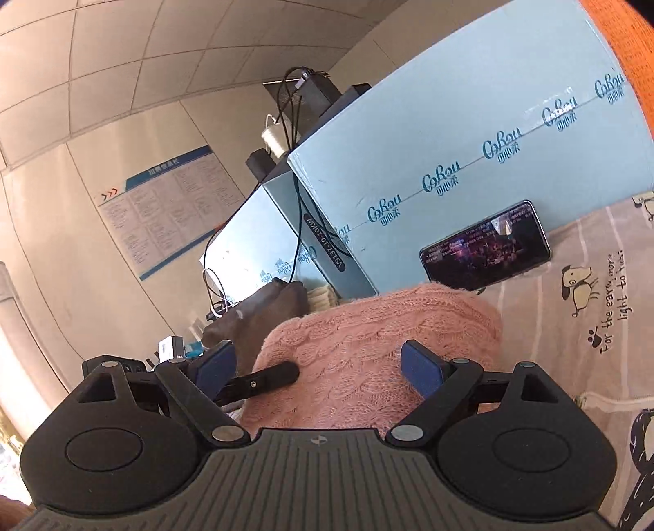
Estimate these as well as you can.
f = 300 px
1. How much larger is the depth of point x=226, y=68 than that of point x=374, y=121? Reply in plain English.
Close to 2.07 meters.
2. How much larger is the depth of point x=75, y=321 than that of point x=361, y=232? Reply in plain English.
Close to 1.12 meters.
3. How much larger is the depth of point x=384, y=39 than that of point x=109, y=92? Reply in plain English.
Close to 1.40 meters.
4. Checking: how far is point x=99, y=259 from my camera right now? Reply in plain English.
Maybe 1.74 meters.
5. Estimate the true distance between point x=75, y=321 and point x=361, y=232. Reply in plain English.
It's about 2.03 meters.
